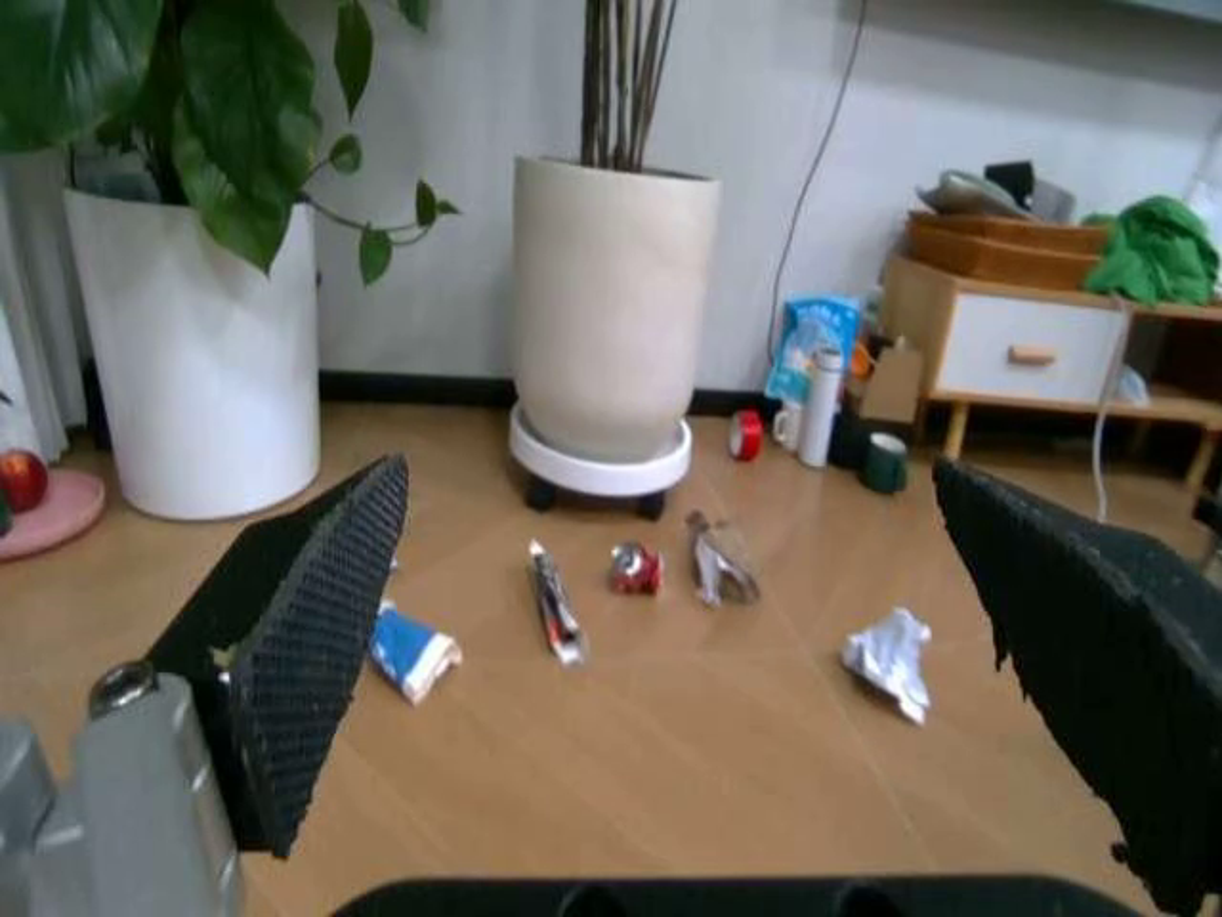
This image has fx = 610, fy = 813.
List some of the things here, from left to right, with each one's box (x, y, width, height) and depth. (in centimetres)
white plant pot: [65, 191, 254, 329]; 99.3 cm
blue and white packet: [370, 600, 92, 105]; 80.5 cm
white plant pot: [514, 159, 206, 303]; 106.1 cm
toothpaste tube: [529, 541, 59, 126]; 91.0 cm
crushed red can: [609, 541, 55, 53]; 102.3 cm
red tape roll: [729, 409, 35, 53]; 151.0 cm
blue and white packet: [766, 296, 95, 109]; 163.9 cm
white bottle: [798, 348, 46, 120]; 150.4 cm
crumpled white paper: [842, 606, 90, 118]; 91.4 cm
dark green mug: [859, 432, 48, 63]; 145.4 cm
green cloth: [1085, 197, 133, 109]; 159.1 cm

